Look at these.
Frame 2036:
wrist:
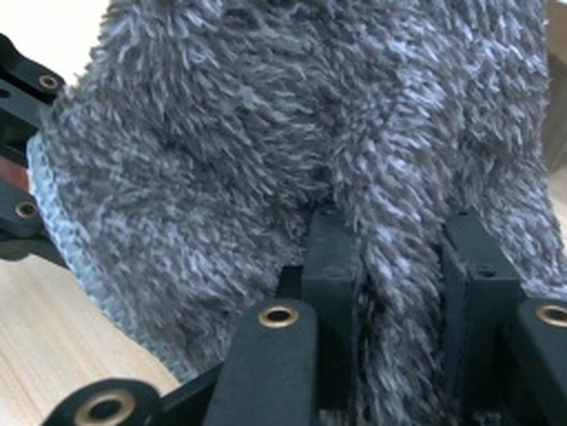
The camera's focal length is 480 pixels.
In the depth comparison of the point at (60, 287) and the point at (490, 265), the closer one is the point at (490, 265).
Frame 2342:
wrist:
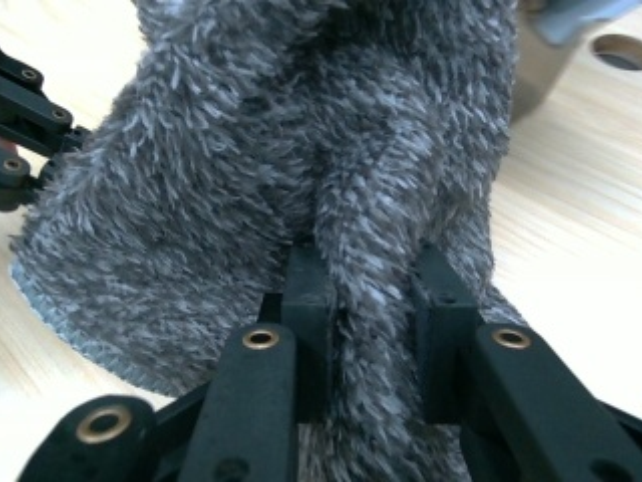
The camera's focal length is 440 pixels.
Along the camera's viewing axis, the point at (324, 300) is 8cm out.
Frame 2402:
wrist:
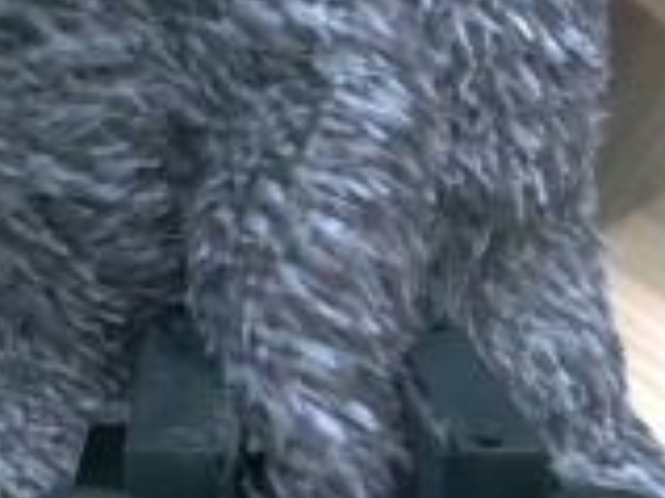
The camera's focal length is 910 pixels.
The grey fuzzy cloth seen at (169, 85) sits 9cm from the camera.
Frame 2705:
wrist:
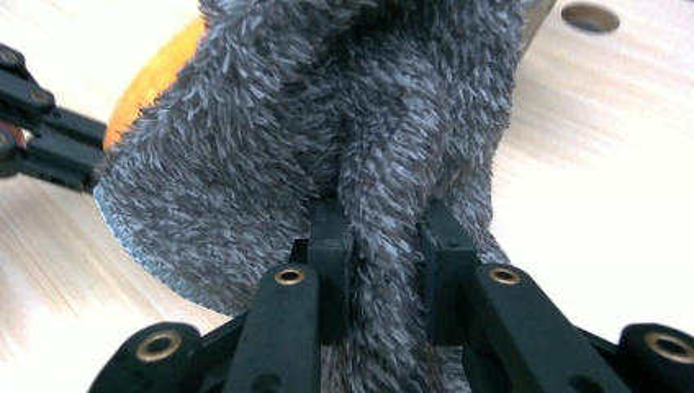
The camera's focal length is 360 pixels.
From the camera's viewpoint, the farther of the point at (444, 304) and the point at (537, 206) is the point at (537, 206).
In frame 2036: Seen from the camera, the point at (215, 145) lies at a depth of 10cm.
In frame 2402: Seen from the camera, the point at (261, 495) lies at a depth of 8cm.
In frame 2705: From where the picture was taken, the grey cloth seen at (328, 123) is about 9cm away.
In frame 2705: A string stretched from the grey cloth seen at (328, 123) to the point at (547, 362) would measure 7cm.
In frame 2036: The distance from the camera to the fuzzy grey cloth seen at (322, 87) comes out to 9cm.
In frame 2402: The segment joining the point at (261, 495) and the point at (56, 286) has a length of 3cm.
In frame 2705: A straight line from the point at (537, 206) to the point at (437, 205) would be 16cm long.
